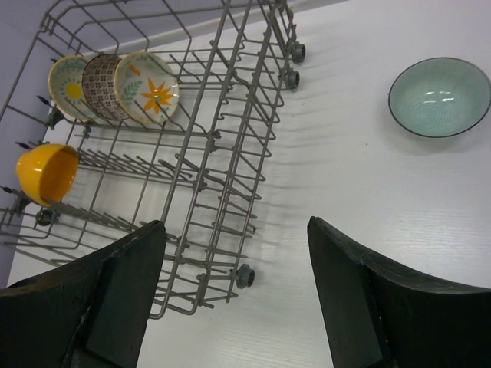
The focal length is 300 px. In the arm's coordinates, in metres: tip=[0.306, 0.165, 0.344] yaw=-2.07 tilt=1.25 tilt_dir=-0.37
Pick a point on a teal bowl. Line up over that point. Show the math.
Teal bowl: at (440, 96)
Where the gripper would land: (327, 271)
Error right in the image: about 0.179 m
Error up in the image: about 0.221 m
Image right, in the arm's axes = (cos(yaw), sin(yaw)) = (cos(-2.07), sin(-2.07)) = (-0.479, -0.878)
Image up, in the arm's axes = (-sin(yaw), cos(yaw)) = (0.878, -0.479)
Move = error right * image right + error up * image up = 0.179 * (-0.479, -0.878) + 0.221 * (0.878, -0.479) = (0.108, -0.263) m
Target = tip + move = (0.306, 0.165) + (0.108, -0.263) = (0.414, -0.098) m
Distance to move = sqrt(0.108^2 + (-0.263)^2) = 0.284 m
Lined up before the move (within 0.02 m)? 0.284 >= 0.02, so no
